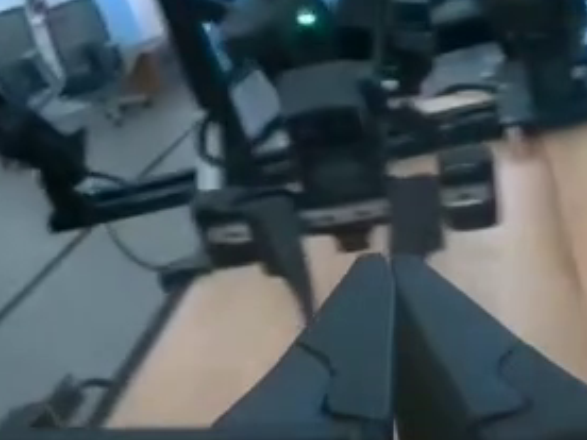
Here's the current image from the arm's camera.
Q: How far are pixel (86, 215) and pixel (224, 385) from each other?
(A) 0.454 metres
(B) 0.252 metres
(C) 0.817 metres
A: (A)
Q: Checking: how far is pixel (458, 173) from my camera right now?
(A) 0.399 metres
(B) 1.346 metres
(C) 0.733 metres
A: (A)
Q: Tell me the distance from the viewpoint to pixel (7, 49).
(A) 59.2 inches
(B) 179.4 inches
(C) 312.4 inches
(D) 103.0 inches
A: (B)
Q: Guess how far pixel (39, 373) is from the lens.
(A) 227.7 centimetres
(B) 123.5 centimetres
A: (A)
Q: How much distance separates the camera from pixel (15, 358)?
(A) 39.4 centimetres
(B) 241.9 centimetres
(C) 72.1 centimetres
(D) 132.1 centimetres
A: (B)
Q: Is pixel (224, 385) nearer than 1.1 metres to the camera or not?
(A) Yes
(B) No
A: (A)
